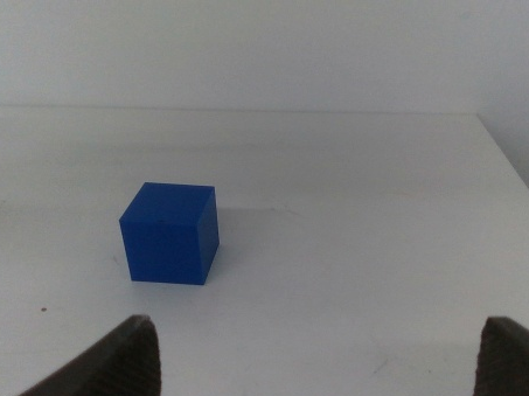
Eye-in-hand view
the blue cube horizontal offset from tool tip	Left by 3 inches
the blue cube distance to camera	13 inches
